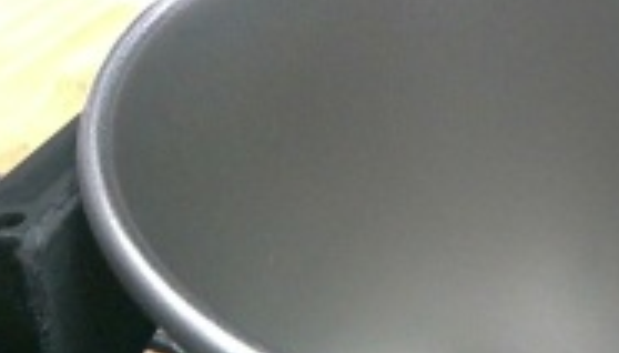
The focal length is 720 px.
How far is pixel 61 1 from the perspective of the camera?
44.2 cm

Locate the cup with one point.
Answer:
(514, 118)

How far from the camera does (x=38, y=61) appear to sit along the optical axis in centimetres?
39.3

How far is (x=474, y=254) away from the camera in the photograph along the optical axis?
0.130 metres

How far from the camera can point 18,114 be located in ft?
1.181

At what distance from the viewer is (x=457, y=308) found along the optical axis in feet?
0.440
